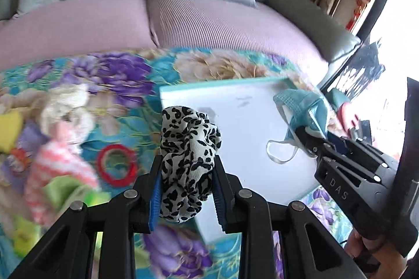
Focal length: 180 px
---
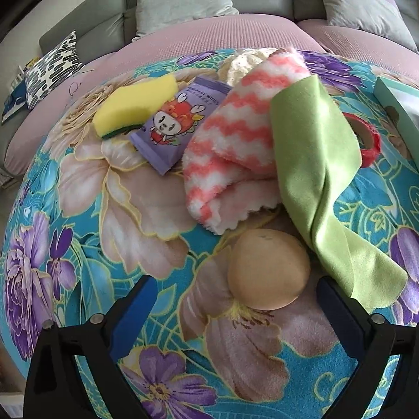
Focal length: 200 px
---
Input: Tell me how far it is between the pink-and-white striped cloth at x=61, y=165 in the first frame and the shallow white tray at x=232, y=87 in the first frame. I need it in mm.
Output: Somewhere around 297 mm.
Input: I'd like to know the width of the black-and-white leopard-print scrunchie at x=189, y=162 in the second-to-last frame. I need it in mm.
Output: Around 30 mm across.
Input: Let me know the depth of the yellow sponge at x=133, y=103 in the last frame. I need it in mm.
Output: Maybe 157 mm.
